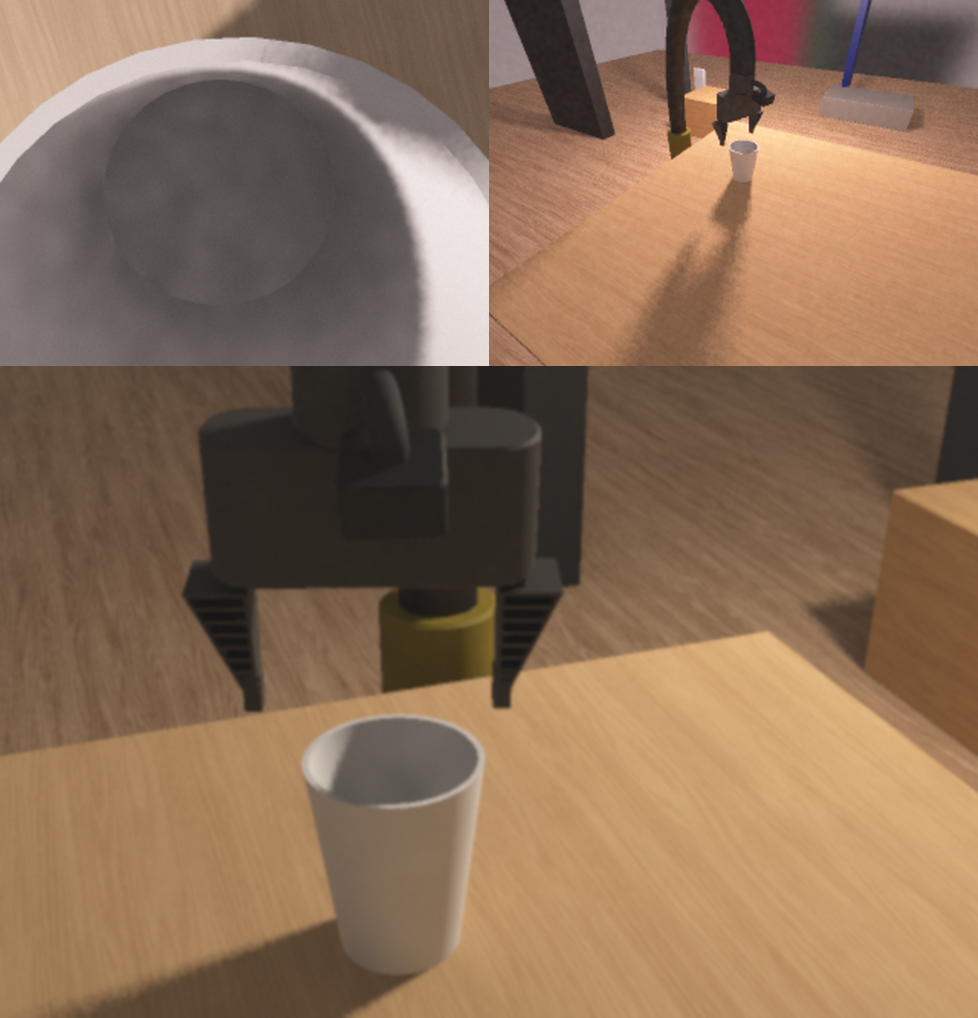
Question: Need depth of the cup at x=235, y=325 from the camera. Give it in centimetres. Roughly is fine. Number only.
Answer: 23

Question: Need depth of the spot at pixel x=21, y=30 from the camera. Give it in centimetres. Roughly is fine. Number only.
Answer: 23

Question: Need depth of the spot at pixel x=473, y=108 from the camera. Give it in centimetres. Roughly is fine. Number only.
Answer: 24

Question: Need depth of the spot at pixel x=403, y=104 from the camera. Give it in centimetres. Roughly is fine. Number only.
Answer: 14

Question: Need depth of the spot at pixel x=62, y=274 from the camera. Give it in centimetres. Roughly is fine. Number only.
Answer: 20

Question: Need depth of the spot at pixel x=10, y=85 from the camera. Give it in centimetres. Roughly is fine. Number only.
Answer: 24

